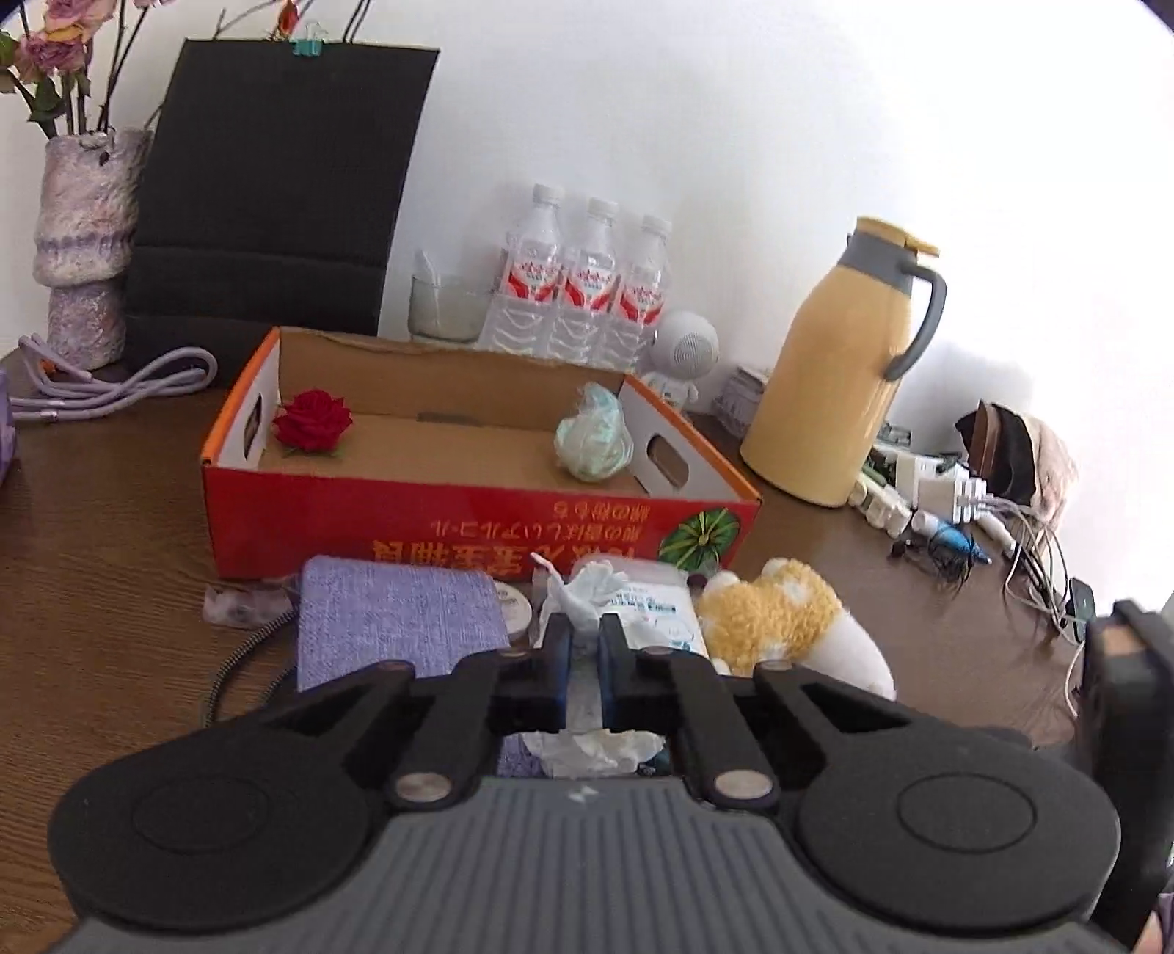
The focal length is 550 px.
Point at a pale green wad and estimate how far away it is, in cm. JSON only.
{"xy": [595, 441], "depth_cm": 43.1}
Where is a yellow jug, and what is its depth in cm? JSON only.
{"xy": [837, 382], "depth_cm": 51.3}
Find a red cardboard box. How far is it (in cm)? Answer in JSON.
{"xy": [470, 544], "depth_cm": 28.6}
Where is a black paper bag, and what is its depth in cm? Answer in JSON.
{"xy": [272, 199], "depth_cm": 36.2}
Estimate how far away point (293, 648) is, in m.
0.229
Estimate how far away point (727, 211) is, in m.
0.596
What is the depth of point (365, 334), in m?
0.449
